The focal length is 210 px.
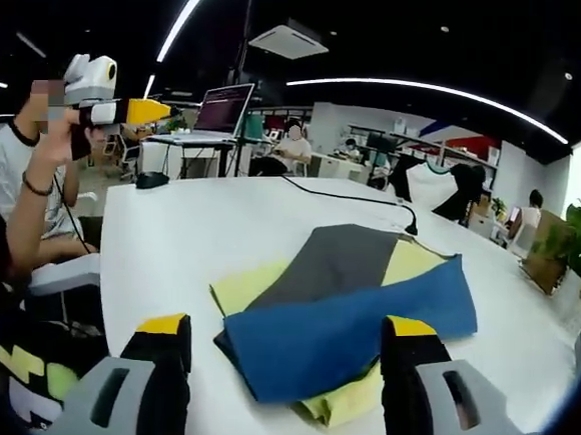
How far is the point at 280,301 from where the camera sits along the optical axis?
0.613 feet

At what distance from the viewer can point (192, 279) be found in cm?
19.5

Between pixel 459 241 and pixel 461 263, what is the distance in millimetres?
295

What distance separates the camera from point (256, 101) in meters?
1.811

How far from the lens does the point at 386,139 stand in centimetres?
351.6

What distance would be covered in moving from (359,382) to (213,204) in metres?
0.395

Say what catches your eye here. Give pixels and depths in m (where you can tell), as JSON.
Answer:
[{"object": "garment", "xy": [338, 304], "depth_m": 0.192}, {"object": "black cable", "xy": [359, 196]}]

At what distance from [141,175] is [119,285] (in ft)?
1.271

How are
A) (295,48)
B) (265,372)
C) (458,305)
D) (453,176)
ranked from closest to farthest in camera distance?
(265,372), (458,305), (453,176), (295,48)

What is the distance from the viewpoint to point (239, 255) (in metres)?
0.258

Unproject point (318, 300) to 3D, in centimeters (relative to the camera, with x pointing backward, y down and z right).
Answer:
(-19.7, 8.2, 2.8)

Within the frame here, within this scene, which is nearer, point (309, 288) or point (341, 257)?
point (309, 288)

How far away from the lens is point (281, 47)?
257.1 centimetres

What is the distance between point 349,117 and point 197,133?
5794mm

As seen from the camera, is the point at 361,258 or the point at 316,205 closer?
the point at 361,258

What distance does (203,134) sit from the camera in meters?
0.817

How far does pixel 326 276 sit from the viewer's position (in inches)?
9.44

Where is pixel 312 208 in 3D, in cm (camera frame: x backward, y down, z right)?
(-51.0, -2.2, 5.2)
